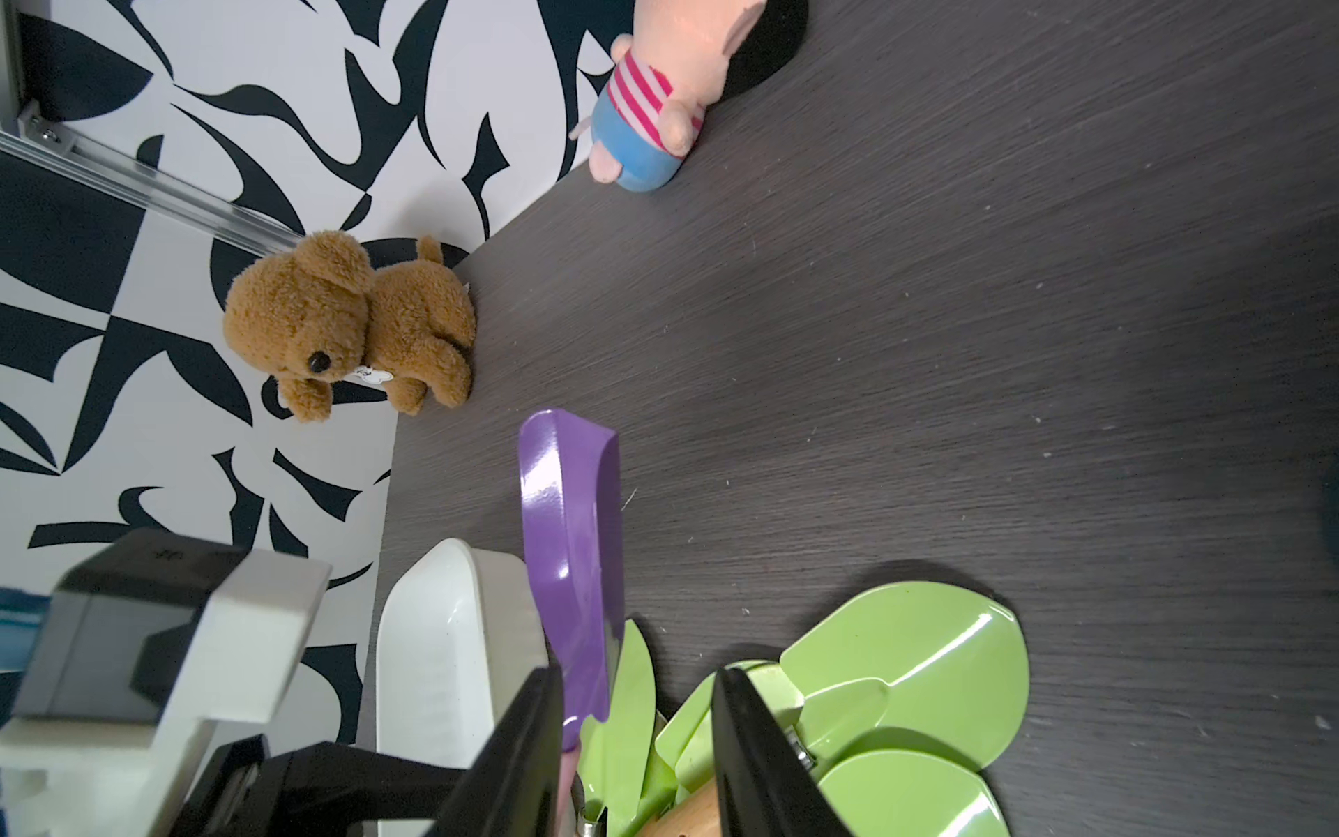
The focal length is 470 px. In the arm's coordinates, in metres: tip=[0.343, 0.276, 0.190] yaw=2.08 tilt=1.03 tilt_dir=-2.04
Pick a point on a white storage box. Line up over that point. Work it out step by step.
White storage box: at (434, 653)
Going straight down, the gripper lands at: (899, 639)
Offset right in the picture ≈ -0.389 m
Offset up in the picture ≈ -0.032 m
Picture right, in the arm's axes = (cos(yaw), sin(yaw)) = (cos(2.08), sin(2.08)) = (-0.487, 0.873)
Picture up, in the arm's axes = (-sin(yaw), cos(yaw)) = (-0.873, -0.487)
Move = offset right × picture right + offset up × picture up = -0.389 × (-0.487, 0.873) + (-0.032) × (-0.873, -0.487) = (0.217, -0.324) m
Target = tip + move = (0.343, 0.276) + (0.217, -0.324) = (0.560, -0.048) m
Length of the move = √(0.217² + (-0.324)²) = 0.390 m
Lined up before moving (within 0.02 m)? 0.390 ≥ 0.02, so no
